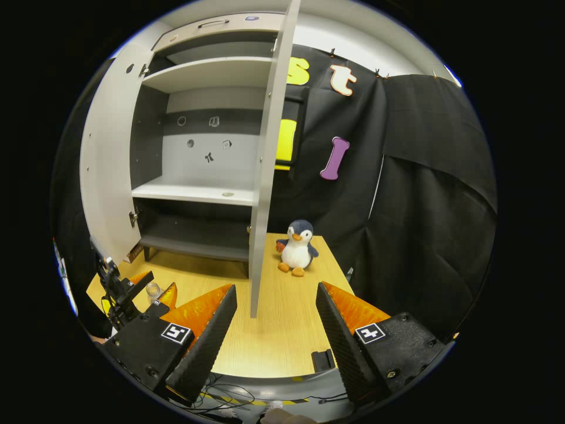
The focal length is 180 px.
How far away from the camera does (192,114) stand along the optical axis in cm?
47.8

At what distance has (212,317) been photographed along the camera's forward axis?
8.8 cm

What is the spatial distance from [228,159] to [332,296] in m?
0.580

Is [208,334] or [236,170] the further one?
[236,170]

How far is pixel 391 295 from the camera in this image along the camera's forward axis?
80.1 centimetres

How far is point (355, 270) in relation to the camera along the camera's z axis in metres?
1.183

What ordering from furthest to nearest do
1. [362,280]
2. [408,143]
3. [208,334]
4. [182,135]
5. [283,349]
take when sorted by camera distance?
[362,280], [408,143], [182,135], [283,349], [208,334]

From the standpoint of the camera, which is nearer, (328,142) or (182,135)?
(182,135)

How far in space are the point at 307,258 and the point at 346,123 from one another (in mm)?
846

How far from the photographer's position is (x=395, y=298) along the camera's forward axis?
76.7cm

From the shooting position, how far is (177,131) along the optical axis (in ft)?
1.648

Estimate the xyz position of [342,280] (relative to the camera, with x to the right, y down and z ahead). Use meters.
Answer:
(0.238, 0.294, 0.613)

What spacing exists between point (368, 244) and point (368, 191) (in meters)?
0.407

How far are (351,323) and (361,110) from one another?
114.6cm

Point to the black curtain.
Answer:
[425, 194]

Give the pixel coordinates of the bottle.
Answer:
[153,291]

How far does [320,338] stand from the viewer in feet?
1.187

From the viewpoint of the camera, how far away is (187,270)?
56.3 cm

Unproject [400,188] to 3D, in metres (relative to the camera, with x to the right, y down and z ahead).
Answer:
(0.681, -0.169, 0.839)
